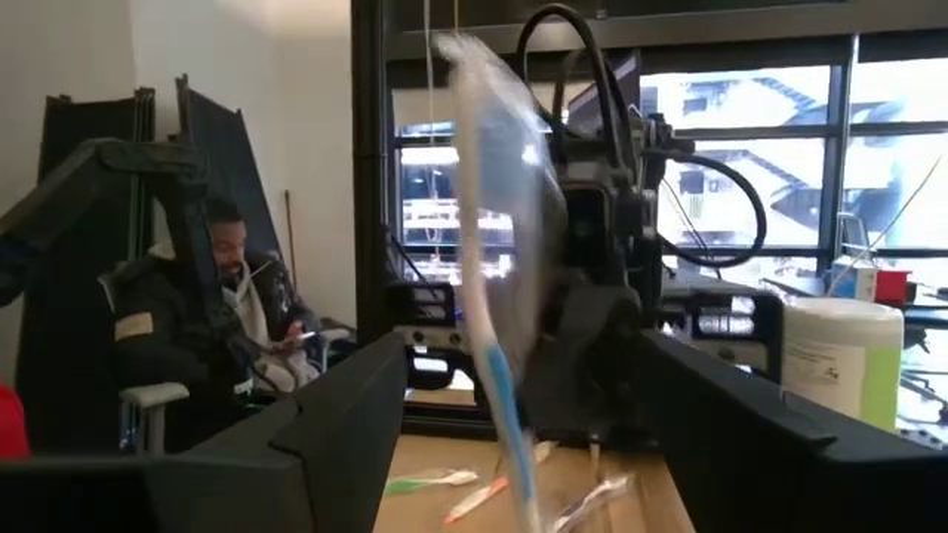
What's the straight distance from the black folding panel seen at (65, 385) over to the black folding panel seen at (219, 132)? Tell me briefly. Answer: Roughly 60.0 in in a straight line.
